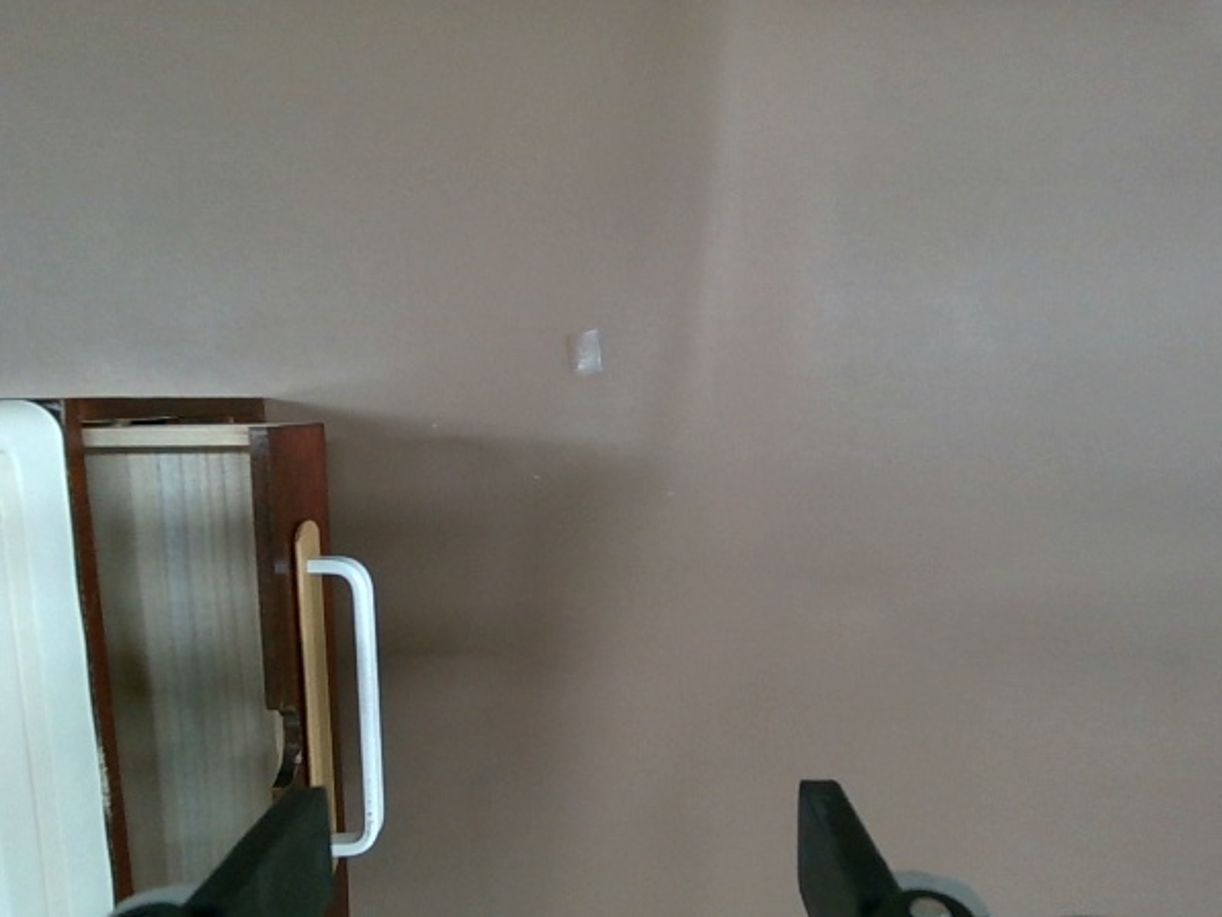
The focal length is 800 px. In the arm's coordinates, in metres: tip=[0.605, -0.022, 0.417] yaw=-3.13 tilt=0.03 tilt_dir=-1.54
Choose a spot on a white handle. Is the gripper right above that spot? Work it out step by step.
White handle: at (349, 569)
Going straight down, the gripper lands at: (597, 496)
Gap right in the picture: about -0.131 m
Gap up in the picture: about -0.016 m
Picture right, in the arm's axes = (cos(yaw), sin(yaw)) = (cos(-3.13), sin(-3.13)) = (-1.000, -0.012)
Picture up, in the arm's axes = (-sin(yaw), cos(yaw)) = (0.012, -1.000)
Move = gap right * picture right + gap up * picture up = -0.131 * (-1.000, -0.012) + (-0.016) * (0.012, -1.000) = (0.131, 0.018) m
New position = tip + move = (0.605, -0.022) + (0.131, 0.018) = (0.736, -0.004) m
Distance to move = sqrt(0.131^2 + 0.018^2) = 0.132 m
Lined up (within 0.02 m)? 0.132 >= 0.02, so no
